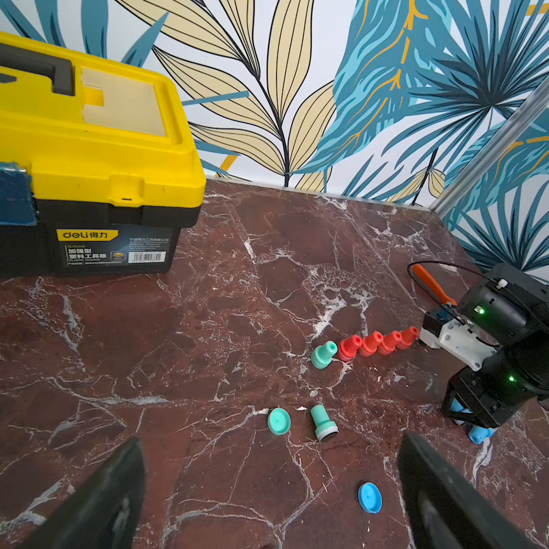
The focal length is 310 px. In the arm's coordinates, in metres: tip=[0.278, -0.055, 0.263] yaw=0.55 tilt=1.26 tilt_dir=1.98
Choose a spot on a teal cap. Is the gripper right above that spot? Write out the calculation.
Teal cap: at (278, 418)
Spot straight below the gripper: (156, 534)
Gap right in the image ≈ 0.112 m
Gap up in the image ≈ 0.103 m
Image right, in the arm's axes = (cos(yaw), sin(yaw)) = (cos(0.55), sin(0.55)) = (0.853, 0.523)
Image up, in the arm's axes = (-sin(yaw), cos(yaw)) = (-0.523, 0.853)
Move = gap right * image right + gap up * image up = 0.112 * (0.853, 0.523) + 0.103 * (-0.523, 0.853) = (0.042, 0.146) m
New position = tip + move = (0.278, -0.055) + (0.042, 0.146) = (0.320, 0.091) m
Distance to move = sqrt(0.042^2 + 0.146^2) = 0.152 m
Lined up (within 0.02 m)? 0.152 >= 0.02, so no
